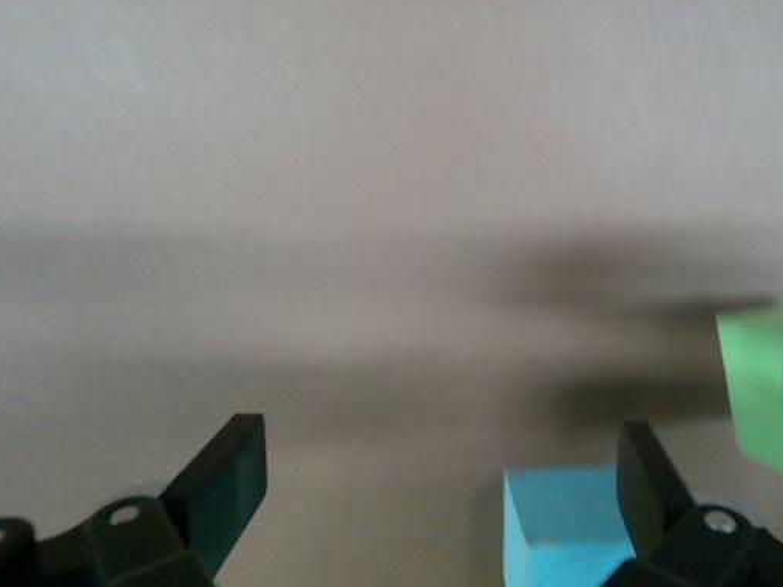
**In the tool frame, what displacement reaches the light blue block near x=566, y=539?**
Right: 0.046 metres, down: 0.078 metres, forward: 0.079 metres

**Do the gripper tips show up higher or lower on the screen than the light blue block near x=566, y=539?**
Higher

